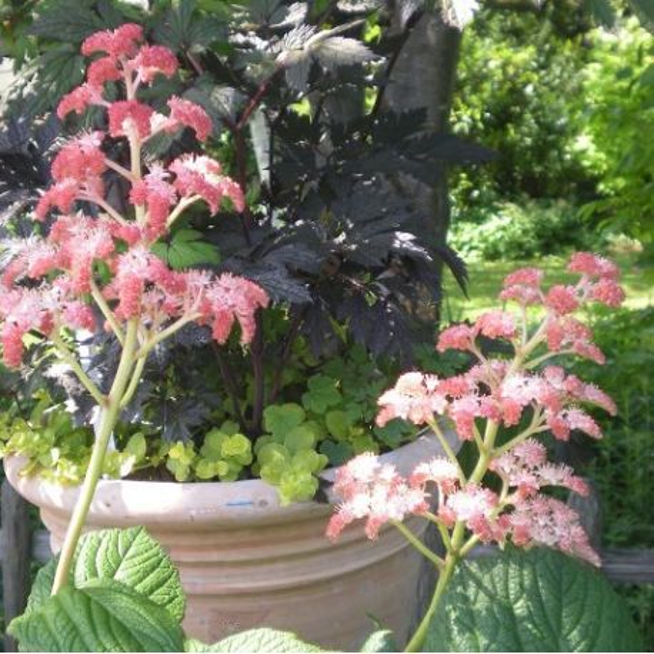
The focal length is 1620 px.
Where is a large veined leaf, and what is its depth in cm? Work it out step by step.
Pixel: (120, 567)
Edges: (43, 567), (177, 573)
Span in the image = √((177 - 43)² + (573 - 567)²) = 134 px
Real span ≈ 11.5 cm
Distance = focal length · real span / span in the image = 1620 · 11.5 / 134 = 139.0 cm
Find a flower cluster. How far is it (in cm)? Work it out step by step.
Pixel: (489, 413)
Edges: (374, 533), (609, 262)
Span in the image = √((609 - 374)² + (533 - 262)²) = 359 px
Real span ≈ 30.6 cm
Distance = focal length · real span / span in the image = 1620 · 30.6 / 359 = 138.1 cm
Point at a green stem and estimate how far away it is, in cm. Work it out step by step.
Pixel: (97, 456)
Edges: (54, 593), (137, 322)
Span in the image = √((137 - 54)² + (593 - 322)²) = 283 px
Real span ≈ 22.3 cm
Distance = focal length · real span / span in the image = 1620 · 22.3 / 283 = 127.7 cm
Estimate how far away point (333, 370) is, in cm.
215.3
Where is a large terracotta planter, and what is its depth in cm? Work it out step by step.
Pixel: (257, 551)
Edges: (9, 479), (416, 590)
Span in the image = √((416 - 9)² + (590 - 479)²) = 422 px
Real span ≈ 50.9 cm
Distance = focal length · real span / span in the image = 1620 · 50.9 / 422 = 195.4 cm
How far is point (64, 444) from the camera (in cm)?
205.2
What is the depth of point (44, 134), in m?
2.052
